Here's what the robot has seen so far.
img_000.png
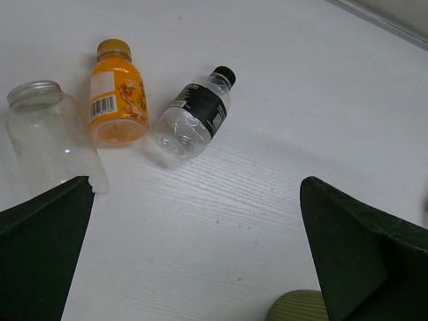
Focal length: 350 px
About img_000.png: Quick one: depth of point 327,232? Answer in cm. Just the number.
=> 11.8
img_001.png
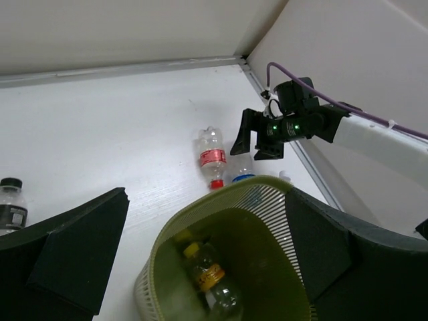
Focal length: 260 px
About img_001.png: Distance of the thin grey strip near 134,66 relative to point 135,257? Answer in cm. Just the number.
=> 51.6
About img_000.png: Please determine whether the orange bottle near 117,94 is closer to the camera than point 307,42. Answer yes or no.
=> Yes
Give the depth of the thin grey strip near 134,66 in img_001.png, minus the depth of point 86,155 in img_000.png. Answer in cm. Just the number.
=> 35.0
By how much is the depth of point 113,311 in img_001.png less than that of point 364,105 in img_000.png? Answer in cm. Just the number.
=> 10.3
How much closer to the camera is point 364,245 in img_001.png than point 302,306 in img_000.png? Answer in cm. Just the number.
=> 31.3
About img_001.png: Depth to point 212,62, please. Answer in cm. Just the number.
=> 87.8
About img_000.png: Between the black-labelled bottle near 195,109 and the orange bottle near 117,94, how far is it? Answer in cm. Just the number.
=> 8.6
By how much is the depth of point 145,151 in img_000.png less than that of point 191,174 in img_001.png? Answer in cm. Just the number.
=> 23.4
